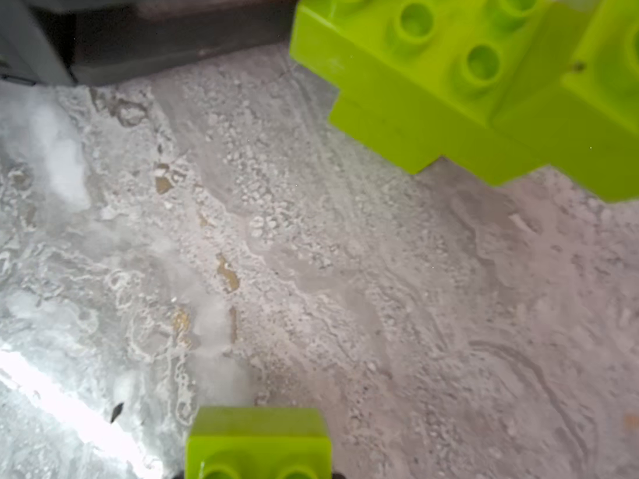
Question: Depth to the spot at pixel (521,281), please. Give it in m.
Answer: 0.13 m

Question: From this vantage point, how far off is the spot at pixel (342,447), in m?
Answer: 0.12 m

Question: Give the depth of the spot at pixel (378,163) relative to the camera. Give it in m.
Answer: 0.13 m

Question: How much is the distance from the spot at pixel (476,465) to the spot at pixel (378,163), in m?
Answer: 0.09 m

